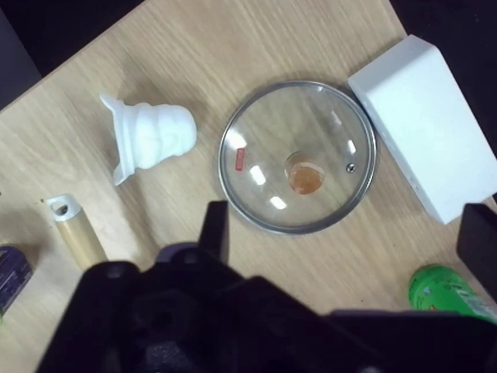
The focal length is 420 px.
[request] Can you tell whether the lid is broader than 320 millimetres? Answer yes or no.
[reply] no
